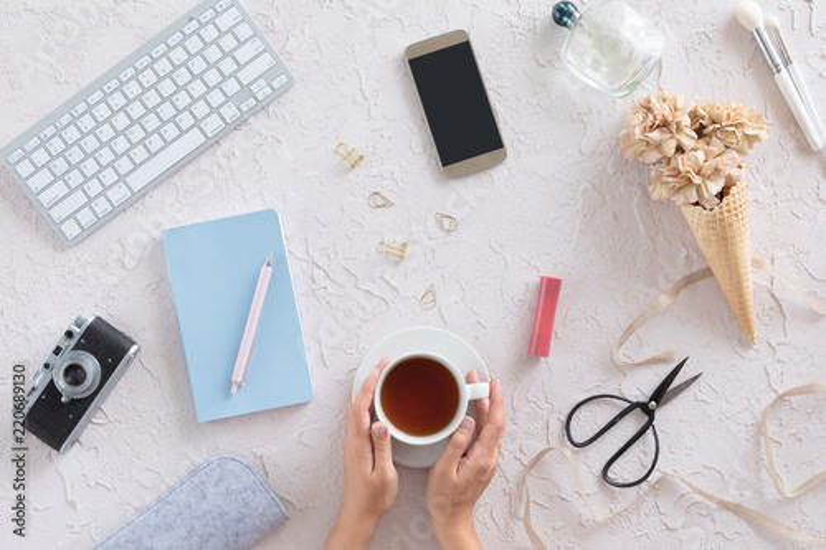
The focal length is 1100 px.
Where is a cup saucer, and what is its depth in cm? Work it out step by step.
Pixel: (413, 346)
Edge pixels: (413, 466), (428, 327)
Apparent size = √((428 − 413)² + (466 − 327)²) = 140 px
Real size ≈ 13.9 cm
Distance from the camera = focal length × real size ÷ apparent size = 1100 × 13.9 ÷ 140 = 109.2 cm
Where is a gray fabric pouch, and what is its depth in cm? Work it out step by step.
Pixel: (205, 511)
Edge pixels: (94, 547), (273, 493)
Apparent size = √((273 − 94)² + (547 − 493)²) = 187 px
Real size ≈ 18.6 cm
Distance from the camera = focal length × real size ÷ apparent size = 1100 × 18.6 ÷ 187 = 109.4 cm
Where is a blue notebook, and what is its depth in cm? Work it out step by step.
Pixel: (227, 309)
Edge pixels: (217, 220), (256, 410)
Apparent size = √((256 − 217)² + (410 − 220)²) = 194 px
Real size ≈ 19.4 cm
Distance from the camera = focal length × real size ÷ apparent size = 1100 × 19.4 ÷ 194 = 110.0 cm
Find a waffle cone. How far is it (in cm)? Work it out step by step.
Pixel: (729, 251)
Edge pixels: (717, 207), (752, 344)
Apparent size = √((752 − 717)² + (344 − 207)²) = 141 px
Real size ≈ 13.9 cm
Distance from the camera = focal length × real size ÷ apparent size = 1100 × 13.9 ÷ 141 = 108.4 cm
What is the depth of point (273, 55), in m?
1.105
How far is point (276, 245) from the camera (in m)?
1.101
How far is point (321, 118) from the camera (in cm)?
111.5
